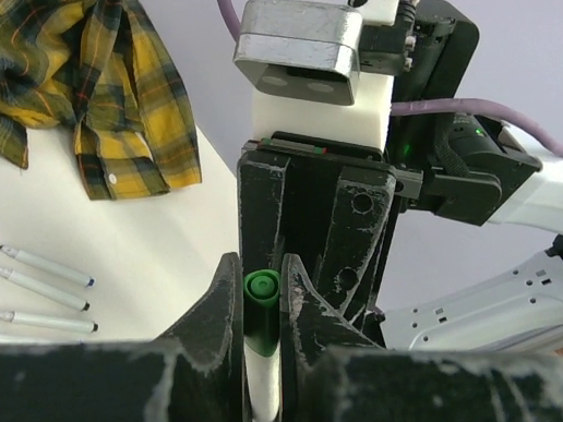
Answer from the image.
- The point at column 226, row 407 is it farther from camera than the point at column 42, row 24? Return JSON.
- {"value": false}
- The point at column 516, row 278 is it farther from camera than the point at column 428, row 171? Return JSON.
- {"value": true}
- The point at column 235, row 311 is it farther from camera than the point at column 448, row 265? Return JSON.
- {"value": false}
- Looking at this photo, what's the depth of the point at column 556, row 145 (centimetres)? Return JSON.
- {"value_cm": 30}
